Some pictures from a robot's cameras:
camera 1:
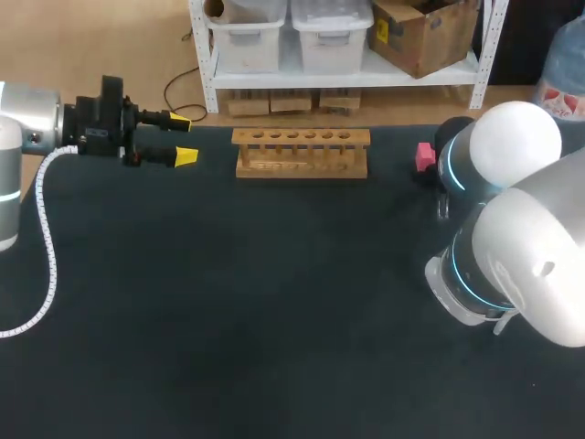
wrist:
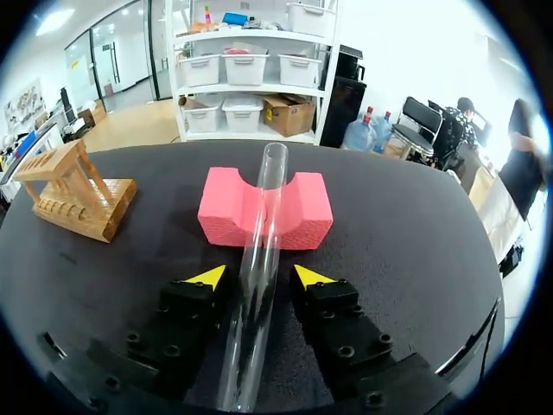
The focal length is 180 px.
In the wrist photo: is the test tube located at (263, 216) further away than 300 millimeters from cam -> No
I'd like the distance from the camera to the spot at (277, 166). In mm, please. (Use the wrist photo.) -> 124
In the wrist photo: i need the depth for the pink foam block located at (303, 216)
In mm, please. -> 102
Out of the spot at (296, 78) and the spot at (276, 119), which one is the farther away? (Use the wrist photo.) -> spot at (276, 119)
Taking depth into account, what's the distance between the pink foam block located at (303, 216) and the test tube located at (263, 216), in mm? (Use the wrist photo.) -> 25
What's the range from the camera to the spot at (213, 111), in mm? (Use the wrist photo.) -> 1247
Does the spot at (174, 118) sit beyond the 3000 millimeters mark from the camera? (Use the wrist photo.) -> No
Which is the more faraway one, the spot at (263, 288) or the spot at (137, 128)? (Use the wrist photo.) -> spot at (137, 128)
